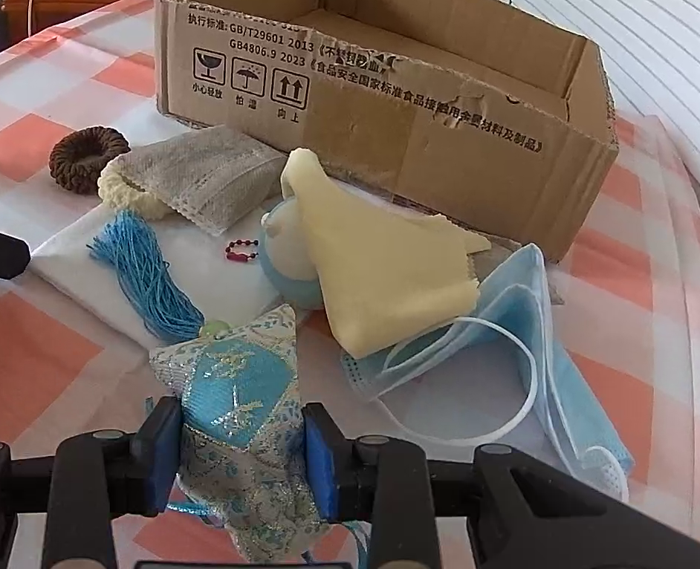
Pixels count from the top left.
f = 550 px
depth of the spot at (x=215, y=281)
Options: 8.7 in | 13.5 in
8.7 in

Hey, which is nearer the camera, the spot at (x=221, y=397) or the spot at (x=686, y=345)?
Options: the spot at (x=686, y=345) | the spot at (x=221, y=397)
the spot at (x=221, y=397)

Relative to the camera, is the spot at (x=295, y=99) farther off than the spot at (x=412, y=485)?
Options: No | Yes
Yes

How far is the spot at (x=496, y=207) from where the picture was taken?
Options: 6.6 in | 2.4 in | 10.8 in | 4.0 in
10.8 in

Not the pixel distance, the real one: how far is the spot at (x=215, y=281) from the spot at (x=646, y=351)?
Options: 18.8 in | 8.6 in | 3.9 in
8.6 in

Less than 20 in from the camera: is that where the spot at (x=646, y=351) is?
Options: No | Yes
Yes

